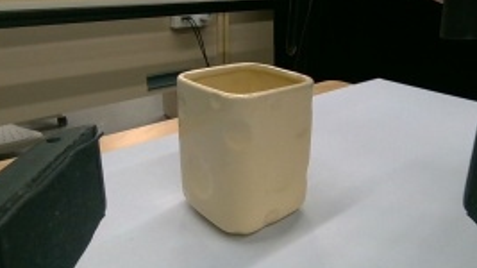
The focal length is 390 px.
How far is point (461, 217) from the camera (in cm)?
30.7
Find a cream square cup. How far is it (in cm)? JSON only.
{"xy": [245, 100], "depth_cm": 24.1}
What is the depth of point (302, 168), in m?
0.29
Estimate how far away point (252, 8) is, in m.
1.44
